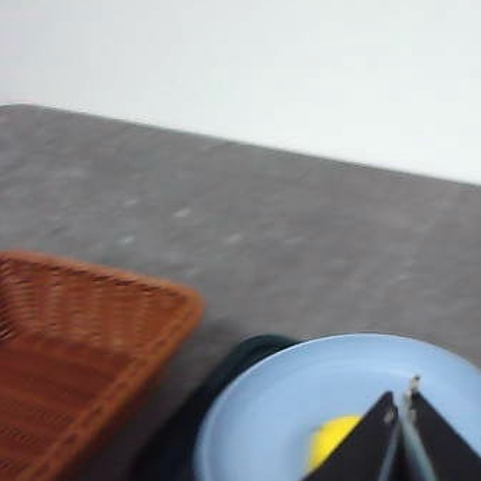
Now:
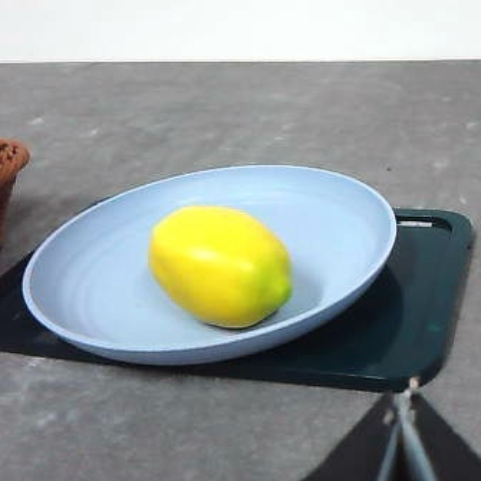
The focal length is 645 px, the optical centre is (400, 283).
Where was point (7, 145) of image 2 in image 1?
[188, 298]
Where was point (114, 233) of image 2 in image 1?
[268, 392]
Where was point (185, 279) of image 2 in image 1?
out of view
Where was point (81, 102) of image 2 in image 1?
[221, 195]
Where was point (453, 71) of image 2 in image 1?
out of view
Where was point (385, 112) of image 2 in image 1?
out of view
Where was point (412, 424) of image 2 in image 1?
on the gripper
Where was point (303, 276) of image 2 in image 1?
hidden
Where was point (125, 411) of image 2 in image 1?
out of view
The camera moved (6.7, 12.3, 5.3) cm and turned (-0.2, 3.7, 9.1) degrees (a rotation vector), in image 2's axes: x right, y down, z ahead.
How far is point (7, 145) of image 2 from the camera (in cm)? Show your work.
Same point in image 1: (188, 298)
Lens distortion: small
Corrected for the turn = (188, 298) rotated by (0.2, -3.7, -9.1) degrees = (146, 334)
Shift in y = 334 − 145 = 189 px
Pixels from centre = 334 − 283 = 51 px
Depth = (focal length × move down − pixels from centre × move ahead) ÷ shift = (645 × 12.3 − 51 × 5.3) ÷ 189 = (7933.5 − 270.3) ÷ 189 = 7663.2 ÷ 189 = 40.5 cm
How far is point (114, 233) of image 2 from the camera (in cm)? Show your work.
Same point in image 1: (268, 392)
Lens distortion: small
Corrected for the turn = (268, 392) rotated by (0.2, -3.7, -9.1) degrees = (243, 414)
Shift in y = 414 − 233 = 181 px
Pixels from centre = 414 − 283 = 131 px
Depth = (focal length × move down − pixels from centre × move ahead) ÷ shift = (645 × 12.3 − 131 × 5.3) ÷ 181 = (7933.5 − 694.3) ÷ 181 = 7239.2 ÷ 181 = 40.0 cm
